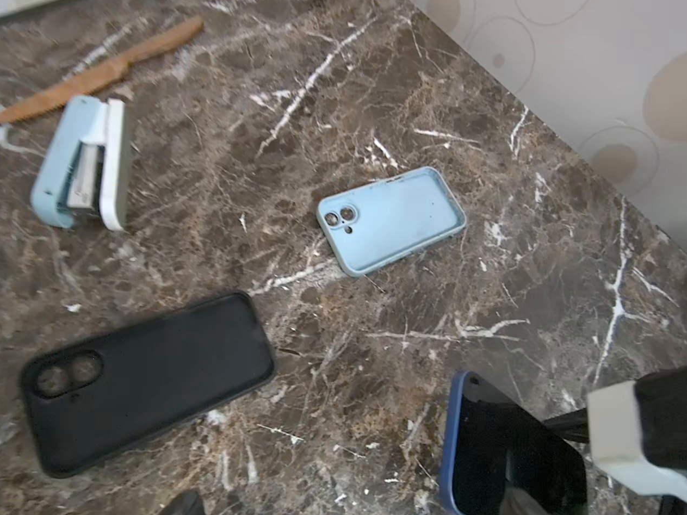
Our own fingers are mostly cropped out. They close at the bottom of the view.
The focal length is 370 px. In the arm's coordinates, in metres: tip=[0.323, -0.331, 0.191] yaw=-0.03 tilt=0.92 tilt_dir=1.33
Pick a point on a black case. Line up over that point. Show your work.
Black case: at (147, 381)
Spot straight below the gripper: (278, 494)
Error right in the picture ≈ -0.094 m
Error up in the picture ≈ 0.066 m
Picture right, in the arm's axes = (cos(yaw), sin(yaw)) = (cos(-0.03), sin(-0.03)) = (1.000, -0.030)
Picture up, in the arm's axes = (-sin(yaw), cos(yaw)) = (0.030, 1.000)
Move = error right × picture right + error up × picture up = -0.094 × (1.000, -0.030) + 0.066 × (0.030, 1.000) = (-0.092, 0.069) m
New position = tip + move = (0.323, -0.331) + (-0.092, 0.069) = (0.231, -0.262) m
Length of the move = √((-0.092)² + 0.069²) = 0.115 m
Lined up already (within 0.02 m)? 0.115 ≥ 0.02, so no
